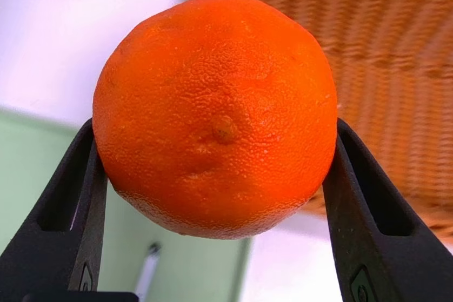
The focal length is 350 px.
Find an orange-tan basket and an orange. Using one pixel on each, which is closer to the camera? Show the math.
Orange-tan basket: pixel (416, 27), depth ≈ 28.4 cm
Orange: pixel (217, 112), depth ≈ 7.8 cm
Comparison: 7.8 < 28.4
Closer to the camera: orange
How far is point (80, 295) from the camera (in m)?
0.063
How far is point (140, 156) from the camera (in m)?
0.086
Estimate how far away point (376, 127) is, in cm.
30.5
